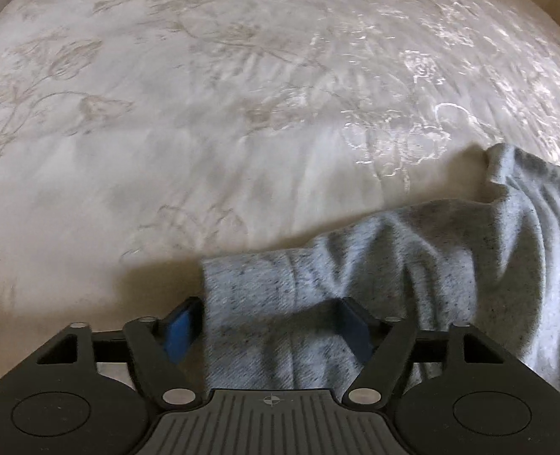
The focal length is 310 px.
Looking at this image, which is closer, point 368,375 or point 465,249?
point 368,375

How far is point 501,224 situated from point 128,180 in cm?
21.1

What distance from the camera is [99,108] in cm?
17.9

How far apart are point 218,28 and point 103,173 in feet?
0.57

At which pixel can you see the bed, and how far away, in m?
(232, 119), 0.191 m

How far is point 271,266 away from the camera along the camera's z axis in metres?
0.13

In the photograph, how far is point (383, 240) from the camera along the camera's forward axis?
0.479 ft

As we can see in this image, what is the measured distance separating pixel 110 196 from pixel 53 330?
79 millimetres

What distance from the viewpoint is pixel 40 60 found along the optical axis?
0.632 feet

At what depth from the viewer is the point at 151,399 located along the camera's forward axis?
0.197ft

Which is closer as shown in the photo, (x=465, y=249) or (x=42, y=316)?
(x=42, y=316)

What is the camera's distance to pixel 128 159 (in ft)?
0.55

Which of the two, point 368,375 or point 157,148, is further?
point 157,148

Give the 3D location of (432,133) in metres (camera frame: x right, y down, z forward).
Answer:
(0.122, -0.076, 0.221)

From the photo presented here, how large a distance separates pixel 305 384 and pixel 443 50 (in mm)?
375

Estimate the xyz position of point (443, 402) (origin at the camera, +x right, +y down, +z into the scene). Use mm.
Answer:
(37, 38, 54)

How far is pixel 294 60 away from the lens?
0.23 m

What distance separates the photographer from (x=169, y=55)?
21.2 cm
